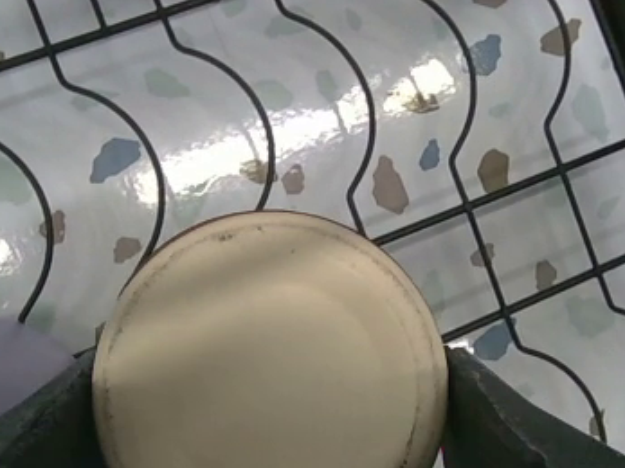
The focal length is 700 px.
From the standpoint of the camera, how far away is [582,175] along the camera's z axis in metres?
0.26

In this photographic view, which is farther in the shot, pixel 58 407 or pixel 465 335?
pixel 465 335

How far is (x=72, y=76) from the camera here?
23.5 cm

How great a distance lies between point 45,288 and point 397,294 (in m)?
0.14

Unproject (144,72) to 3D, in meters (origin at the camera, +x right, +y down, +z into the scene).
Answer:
(-0.057, -0.054, 0.238)

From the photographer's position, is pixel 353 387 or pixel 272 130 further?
pixel 272 130

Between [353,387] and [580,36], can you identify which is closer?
[353,387]

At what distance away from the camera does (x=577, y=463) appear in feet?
0.28

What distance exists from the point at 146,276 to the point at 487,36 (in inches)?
7.06

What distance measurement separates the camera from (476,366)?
5.12 inches

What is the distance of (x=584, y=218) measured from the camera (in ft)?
0.84

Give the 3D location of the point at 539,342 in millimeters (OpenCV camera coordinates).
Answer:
(81, 39, 250)

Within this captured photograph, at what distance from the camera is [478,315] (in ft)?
0.81

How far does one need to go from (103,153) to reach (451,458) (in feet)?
0.52

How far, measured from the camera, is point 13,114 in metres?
0.23

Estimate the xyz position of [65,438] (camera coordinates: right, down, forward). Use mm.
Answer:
(-38, 31, 108)

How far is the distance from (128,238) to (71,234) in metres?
0.02

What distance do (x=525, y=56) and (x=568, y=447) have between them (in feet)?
0.64

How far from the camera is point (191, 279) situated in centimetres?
12.4

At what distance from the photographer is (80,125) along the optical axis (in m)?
0.23

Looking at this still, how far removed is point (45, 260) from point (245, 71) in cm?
9.2
